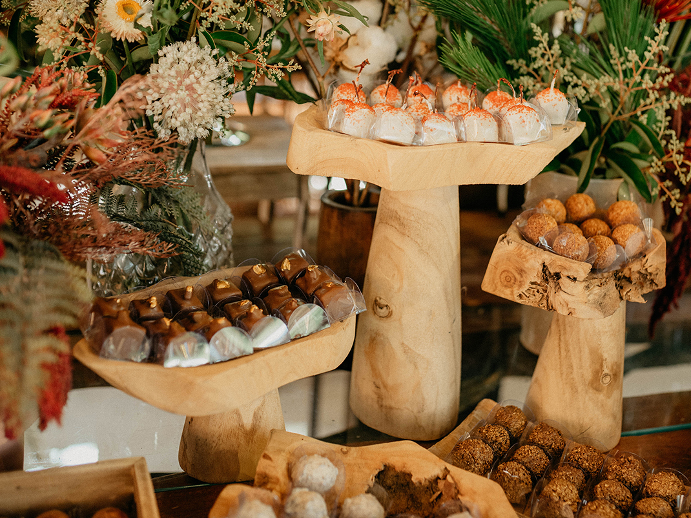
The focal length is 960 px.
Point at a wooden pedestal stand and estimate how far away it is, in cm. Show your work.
Pixel: (412, 264)
Endpoints: (406, 438), (420, 148)
Apparent size = √((420 − 406)² + (438 − 148)²) = 290 px
True size ≈ 23.8 cm
Distance from the camera = focal length × true size / apparent size = 960 × 23.8 / 290 = 78.8 cm
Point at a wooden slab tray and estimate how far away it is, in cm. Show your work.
Pixel: (569, 278)
Endpoints: (486, 272), (664, 284)
Apparent size = √((664 − 486)² + (284 − 272)²) = 178 px
True size ≈ 14.0 cm
Distance from the camera = focal length × true size / apparent size = 960 × 14.0 / 178 = 75.5 cm
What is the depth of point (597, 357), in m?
0.806
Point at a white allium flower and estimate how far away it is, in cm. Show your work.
Pixel: (188, 91)
Endpoints: (183, 142), (192, 41)
Apparent size = √((192 − 183)² + (142 − 41)²) = 101 px
True size ≈ 7.9 cm
Distance from the camera = focal length × true size / apparent size = 960 × 7.9 / 101 = 75.1 cm
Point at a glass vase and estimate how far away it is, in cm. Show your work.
Pixel: (189, 221)
Endpoints: (96, 294), (218, 192)
Apparent size = √((218 − 96)² + (294 − 192)²) = 159 px
True size ≈ 14.3 cm
Distance from the camera = focal length × true size / apparent size = 960 × 14.3 / 159 = 86.3 cm
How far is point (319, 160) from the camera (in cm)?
72.9
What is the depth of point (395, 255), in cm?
78.9
